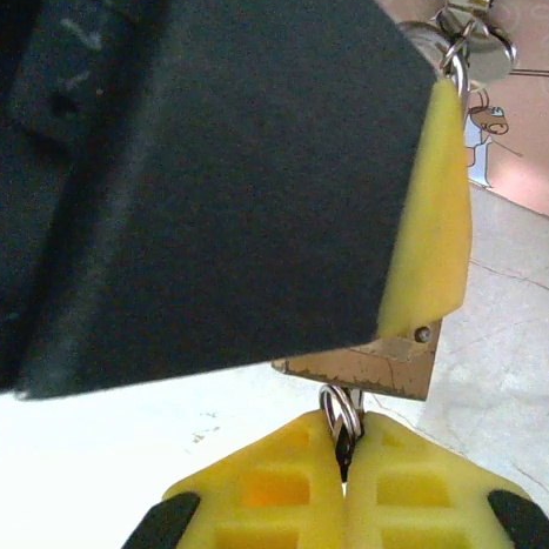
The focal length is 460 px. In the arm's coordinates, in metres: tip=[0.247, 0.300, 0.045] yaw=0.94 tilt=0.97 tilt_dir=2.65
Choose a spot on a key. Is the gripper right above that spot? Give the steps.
Key: at (341, 456)
Where the gripper would land: (342, 442)
Error right in the picture ~ 0.004 m
Error up in the picture ~ -0.005 m
Picture right, in the arm's axes = (cos(yaw), sin(yaw)) = (cos(0.94), sin(0.94)) = (0.590, 0.808)
Picture up, in the arm's axes = (-sin(yaw), cos(yaw)) = (-0.808, 0.590)
Move = error right * picture right + error up * picture up = 0.004 * (0.590, 0.808) + (-0.005) * (-0.808, 0.590) = (0.006, 0.000) m
New position = tip + move = (0.247, 0.300) + (0.006, 0.000) = (0.253, 0.300) m
Distance to move = sqrt(0.006**2 + 0.000**2) = 0.006 m
Lined up (within 0.02 m)? 0.006 < 0.02, so yes
